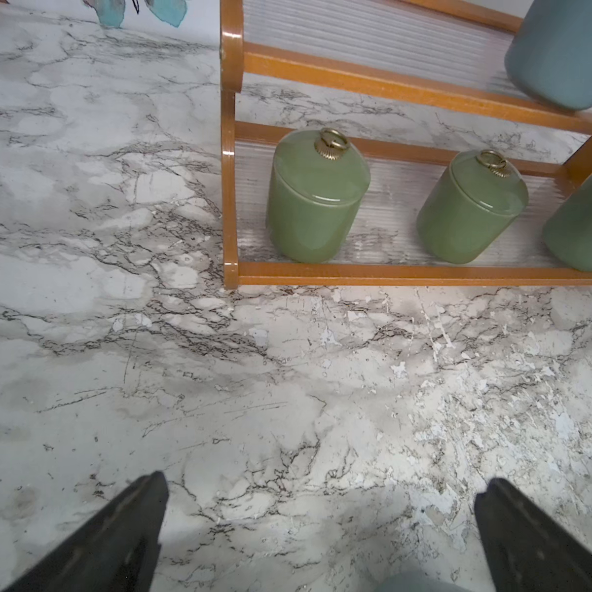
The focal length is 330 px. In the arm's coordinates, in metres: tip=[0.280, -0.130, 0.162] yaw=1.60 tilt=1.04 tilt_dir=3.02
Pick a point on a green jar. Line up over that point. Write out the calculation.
Green jar: at (319, 183)
Spot straight below the gripper: (262, 506)
Error right in the image ≈ 0.012 m
Error up in the image ≈ 0.180 m
Image right, in the arm's axes = (cos(yaw), sin(yaw)) = (cos(1.60), sin(1.60)) = (-0.029, 1.000)
Image up, in the arm's axes = (-sin(yaw), cos(yaw)) = (-1.000, -0.029)
Move = error right × image right + error up × image up = 0.012 × (-0.029, 1.000) + 0.180 × (-1.000, -0.029) = (-0.180, 0.007) m
Goal = tip + move = (0.280, -0.130) + (-0.180, 0.007) = (0.100, -0.123) m
Distance to move = √((-0.180)² + 0.007²) = 0.180 m
Lined up already (within 0.02 m)? 0.180 ≥ 0.02, so no
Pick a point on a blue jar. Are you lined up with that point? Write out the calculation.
Blue jar: at (578, 42)
Spot straight below the gripper: (262, 506)
Error right in the image ≈ 0.149 m
Error up in the image ≈ 0.225 m
Image right, in the arm's axes = (cos(yaw), sin(yaw)) = (cos(1.60), sin(1.60)) = (-0.029, 1.000)
Image up, in the arm's axes = (-sin(yaw), cos(yaw)) = (-1.000, -0.029)
Move = error right × image right + error up × image up = 0.149 × (-0.029, 1.000) + 0.225 × (-1.000, -0.029) = (-0.229, 0.142) m
Goal = tip + move = (0.280, -0.130) + (-0.229, 0.142) = (0.051, 0.012) m
Distance to move = √((-0.229)² + 0.142²) = 0.269 m
Lined up (within 0.02 m)? 0.269 ≥ 0.02, so no
